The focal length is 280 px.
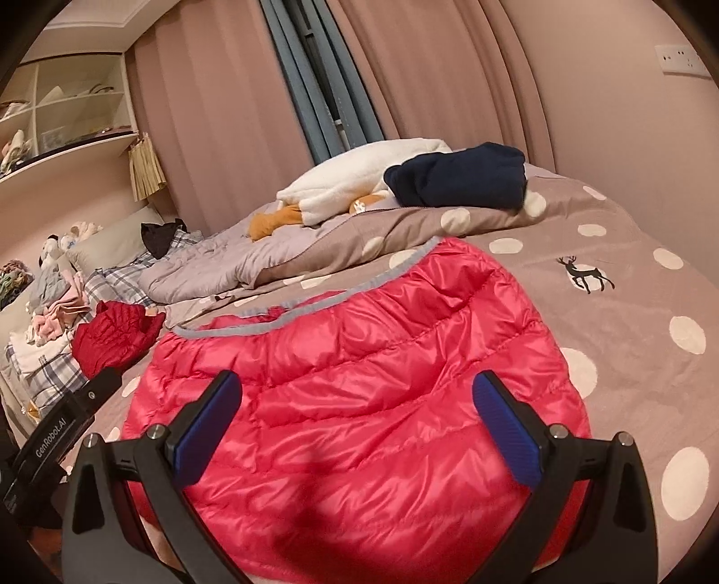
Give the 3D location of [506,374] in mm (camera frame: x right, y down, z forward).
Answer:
(79, 44, 130)

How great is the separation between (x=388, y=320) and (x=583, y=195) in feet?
2.023

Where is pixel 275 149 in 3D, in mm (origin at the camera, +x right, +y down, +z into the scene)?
(-452, -764, 1275)

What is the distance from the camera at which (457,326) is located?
0.166 meters

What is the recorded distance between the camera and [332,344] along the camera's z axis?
0.178 metres

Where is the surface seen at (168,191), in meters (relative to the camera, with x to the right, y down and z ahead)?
(-1.287, -0.686, 1.434)

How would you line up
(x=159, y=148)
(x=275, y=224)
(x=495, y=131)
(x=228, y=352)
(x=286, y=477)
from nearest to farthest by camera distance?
(x=286, y=477), (x=228, y=352), (x=275, y=224), (x=495, y=131), (x=159, y=148)

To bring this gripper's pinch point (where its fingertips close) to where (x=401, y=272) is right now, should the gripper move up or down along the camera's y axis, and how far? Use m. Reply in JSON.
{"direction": "up", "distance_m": 0.052}

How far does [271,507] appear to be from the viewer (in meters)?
0.109

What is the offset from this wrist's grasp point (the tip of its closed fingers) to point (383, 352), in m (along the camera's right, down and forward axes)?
(0.013, 0.000, 0.039)

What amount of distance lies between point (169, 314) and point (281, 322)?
2.462 ft

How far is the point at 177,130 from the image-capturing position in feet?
3.938

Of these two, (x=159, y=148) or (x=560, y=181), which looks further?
(x=159, y=148)

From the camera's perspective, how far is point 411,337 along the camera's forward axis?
0.171 metres

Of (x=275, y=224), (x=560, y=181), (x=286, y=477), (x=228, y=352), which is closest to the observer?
(x=286, y=477)

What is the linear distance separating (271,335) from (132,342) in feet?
2.129

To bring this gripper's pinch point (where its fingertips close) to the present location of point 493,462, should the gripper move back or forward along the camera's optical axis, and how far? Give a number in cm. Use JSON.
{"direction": "back", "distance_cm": 3.5}

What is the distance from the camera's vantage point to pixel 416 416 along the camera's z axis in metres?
0.139

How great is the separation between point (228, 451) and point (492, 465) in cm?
15.7

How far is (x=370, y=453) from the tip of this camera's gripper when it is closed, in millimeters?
50

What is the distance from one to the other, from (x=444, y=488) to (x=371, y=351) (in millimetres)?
95

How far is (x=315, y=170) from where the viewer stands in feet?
2.553

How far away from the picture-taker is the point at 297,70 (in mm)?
1020

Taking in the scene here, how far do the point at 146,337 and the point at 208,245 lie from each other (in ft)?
2.120

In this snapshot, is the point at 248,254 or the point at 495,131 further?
the point at 495,131

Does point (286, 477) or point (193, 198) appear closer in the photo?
point (286, 477)

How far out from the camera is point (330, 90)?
110.5 centimetres
